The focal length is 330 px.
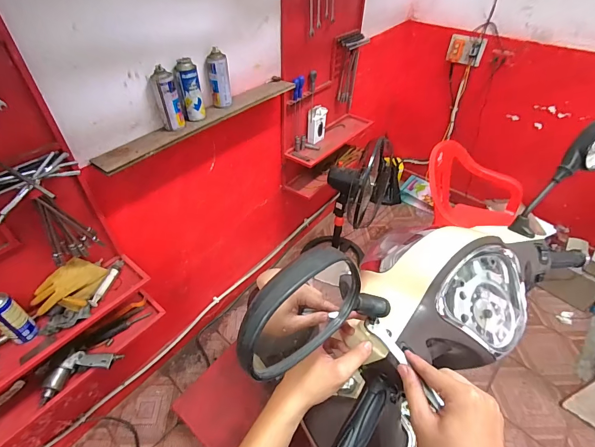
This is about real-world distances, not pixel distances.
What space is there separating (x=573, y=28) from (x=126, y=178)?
199.9 cm

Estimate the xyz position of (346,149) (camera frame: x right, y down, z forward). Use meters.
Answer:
(0.263, -0.409, 1.863)

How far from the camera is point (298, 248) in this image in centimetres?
208.4

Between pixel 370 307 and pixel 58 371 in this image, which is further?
pixel 58 371

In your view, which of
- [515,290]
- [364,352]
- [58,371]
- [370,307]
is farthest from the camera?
[58,371]

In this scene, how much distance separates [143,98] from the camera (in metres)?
0.92

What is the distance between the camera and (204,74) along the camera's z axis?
3.420 feet

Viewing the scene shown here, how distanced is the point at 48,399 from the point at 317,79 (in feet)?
4.99

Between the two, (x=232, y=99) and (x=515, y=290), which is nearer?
(x=515, y=290)

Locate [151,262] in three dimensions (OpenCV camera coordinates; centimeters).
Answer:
(-53.4, 14.3, 118.5)

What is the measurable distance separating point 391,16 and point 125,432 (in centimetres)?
242.5

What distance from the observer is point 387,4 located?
1.87 meters

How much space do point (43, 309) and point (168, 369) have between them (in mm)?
723

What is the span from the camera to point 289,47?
1.29 m

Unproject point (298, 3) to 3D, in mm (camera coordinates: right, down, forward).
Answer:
(0, -808, 1229)

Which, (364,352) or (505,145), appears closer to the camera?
(364,352)

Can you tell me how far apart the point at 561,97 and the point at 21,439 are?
2669 millimetres

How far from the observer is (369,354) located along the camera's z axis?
1.335ft

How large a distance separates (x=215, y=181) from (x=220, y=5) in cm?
59.3

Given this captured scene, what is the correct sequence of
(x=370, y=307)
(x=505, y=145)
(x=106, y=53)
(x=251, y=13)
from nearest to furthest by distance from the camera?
(x=370, y=307)
(x=106, y=53)
(x=251, y=13)
(x=505, y=145)

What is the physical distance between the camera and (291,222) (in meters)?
1.93

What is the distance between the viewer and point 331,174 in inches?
61.02

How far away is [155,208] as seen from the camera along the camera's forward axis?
3.658 ft
